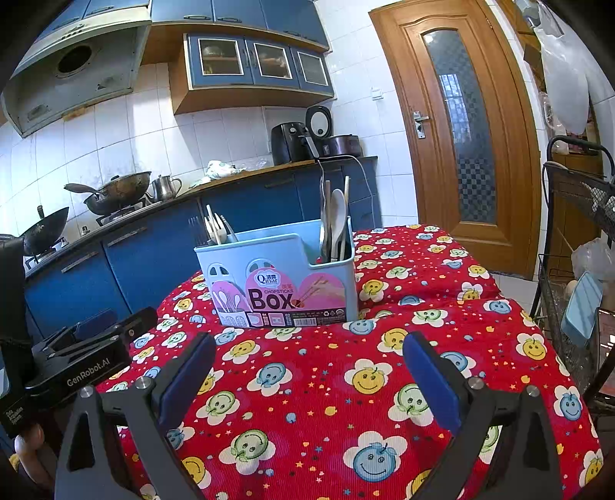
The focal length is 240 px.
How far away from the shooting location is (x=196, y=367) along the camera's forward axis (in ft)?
0.280

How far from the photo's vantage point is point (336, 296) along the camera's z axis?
25.1 centimetres

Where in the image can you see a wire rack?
[544,277]

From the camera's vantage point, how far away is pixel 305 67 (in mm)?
1178

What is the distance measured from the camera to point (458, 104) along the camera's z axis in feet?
2.987

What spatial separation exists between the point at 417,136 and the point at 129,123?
5.514 ft

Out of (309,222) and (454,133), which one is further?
(454,133)

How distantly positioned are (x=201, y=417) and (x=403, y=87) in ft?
5.588

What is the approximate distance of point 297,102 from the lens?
1423mm

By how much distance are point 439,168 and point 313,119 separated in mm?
920

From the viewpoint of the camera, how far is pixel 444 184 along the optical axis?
1.221m

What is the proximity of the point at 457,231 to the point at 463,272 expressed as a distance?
4.133 ft

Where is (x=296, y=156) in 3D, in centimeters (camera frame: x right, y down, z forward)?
(-6.6, -63.3, 124.9)

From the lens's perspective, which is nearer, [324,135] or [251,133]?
[251,133]

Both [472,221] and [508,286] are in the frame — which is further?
[472,221]

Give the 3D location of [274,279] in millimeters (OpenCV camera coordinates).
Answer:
(-37, 13, 252)

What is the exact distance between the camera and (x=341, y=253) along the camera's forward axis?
10.74 inches

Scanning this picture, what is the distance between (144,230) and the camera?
622 millimetres
